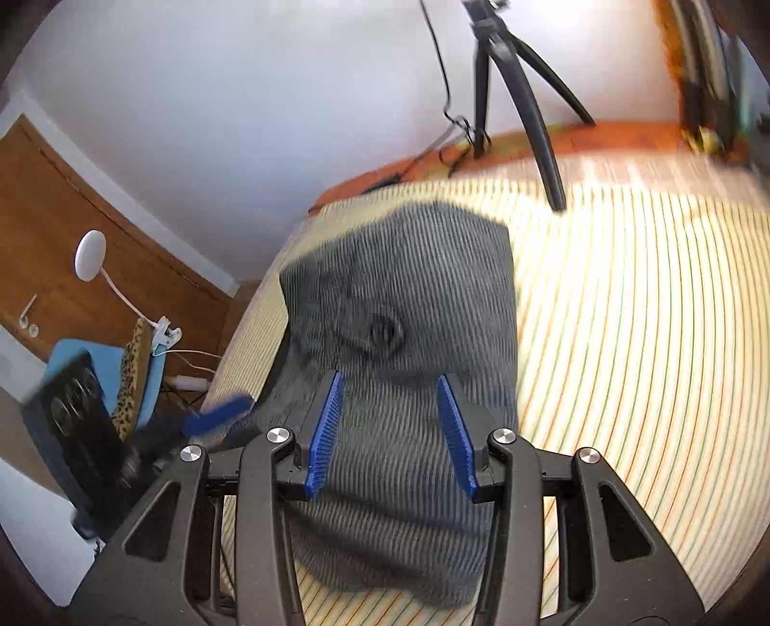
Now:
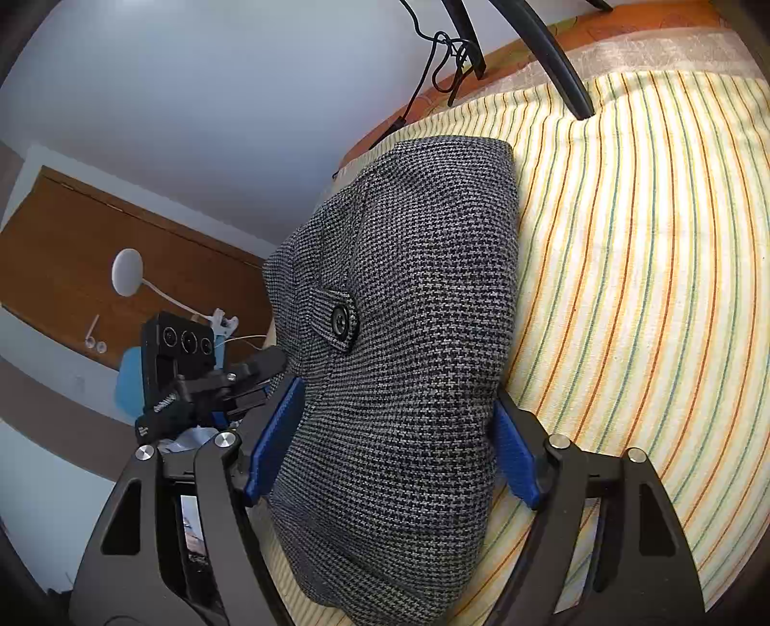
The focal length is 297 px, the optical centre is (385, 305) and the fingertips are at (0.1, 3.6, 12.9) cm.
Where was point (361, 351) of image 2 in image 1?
[401, 361]
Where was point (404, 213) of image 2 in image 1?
[443, 256]
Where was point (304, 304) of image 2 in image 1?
[331, 313]
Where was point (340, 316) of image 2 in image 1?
[382, 327]
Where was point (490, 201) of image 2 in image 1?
[504, 266]
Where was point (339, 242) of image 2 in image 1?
[371, 267]
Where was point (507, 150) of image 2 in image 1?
[506, 230]
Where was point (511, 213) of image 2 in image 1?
[510, 278]
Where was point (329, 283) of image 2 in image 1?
[362, 299]
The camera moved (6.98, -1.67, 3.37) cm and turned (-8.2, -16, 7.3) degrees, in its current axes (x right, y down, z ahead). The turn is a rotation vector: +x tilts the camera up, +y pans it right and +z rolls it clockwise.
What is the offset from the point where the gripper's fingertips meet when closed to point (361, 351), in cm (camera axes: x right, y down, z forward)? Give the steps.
Match in image 1: (401, 361)
Lens distortion: small
Corrected for the turn = (401, 361) rotated by (8.2, 16, -7.3) degrees = (491, 312)
Shift in x = 491 - 361 = 130 px
Pixels from centre = 491 - 385 = 106 px
Depth = (focal length * move right - pixels from centre * move ahead) / shift = (297 * 6.98 - 106 * 3.37) / 130 = (2073.06 - 357.22) / 130 = 1715.84 / 130 = 13.2 cm
Right of the camera = (x - centre x) * depth / focal length = (361 - 385) * 13.2 / 297 = -1.1 cm
Down from the camera = (y - centre y) * depth / focal length = (351 - 305) * 13.2 / 297 = 2.0 cm
From the fingertips = (right, down, depth) - fingertips = (-1.1, 2.0, 13.2) - (0.1, 3.6, 12.9) = (-1.2, -1.6, 0.3) cm
Would the fingertips close on that exact spot? maybe
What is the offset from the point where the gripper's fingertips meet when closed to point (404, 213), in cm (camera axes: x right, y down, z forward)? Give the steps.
Match in image 1: (443, 256)
Lens distortion: small
Corrected for the turn = (443, 256) rotated by (8.2, 16, -7.3) degrees = (530, 190)
Shift in x = 530 - 404 = 126 px
Pixels from centre = 530 - 385 = 145 px
Depth = (focal length * move right - pixels from centre * move ahead) / shift = (297 * 6.98 - 145 * 3.37) / 126 = (2073.06 - 488.65) / 126 = 1584.41 / 126 = 12.6 cm
Right of the camera = (x - centre x) * depth / focal length = (404 - 385) * 12.6 / 297 = 0.8 cm
Down from the camera = (y - centre y) * depth / focal length = (213 - 305) * 12.6 / 297 = -3.9 cm
From the fingertips = (right, down, depth) - fingertips = (0.8, -3.9, 12.6) - (0.1, 3.6, 12.9) = (0.7, -7.5, -0.3) cm
Would the fingertips close on that exact spot? no
